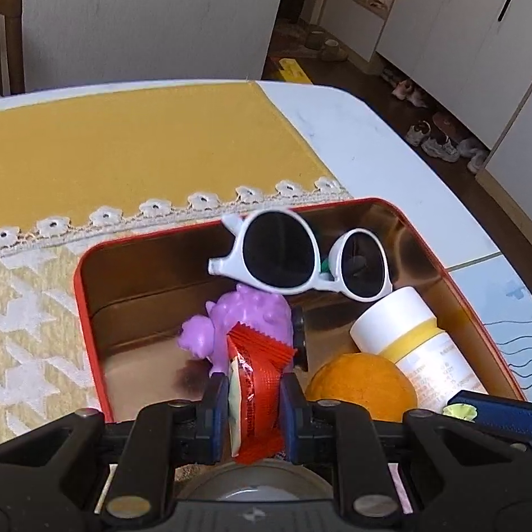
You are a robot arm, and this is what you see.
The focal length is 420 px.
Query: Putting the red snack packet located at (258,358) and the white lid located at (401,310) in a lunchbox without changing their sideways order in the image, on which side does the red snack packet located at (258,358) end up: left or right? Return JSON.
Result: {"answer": "left"}
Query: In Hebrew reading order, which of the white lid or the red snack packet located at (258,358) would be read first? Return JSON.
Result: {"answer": "the white lid"}
